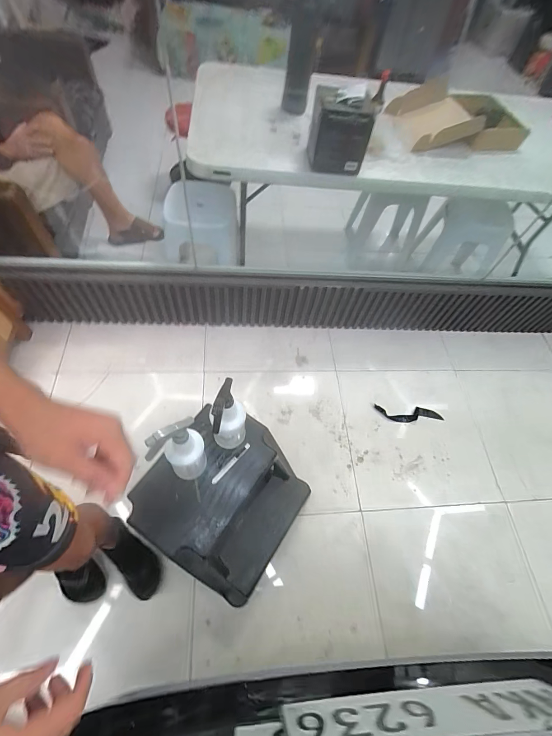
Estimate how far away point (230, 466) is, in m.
0.859
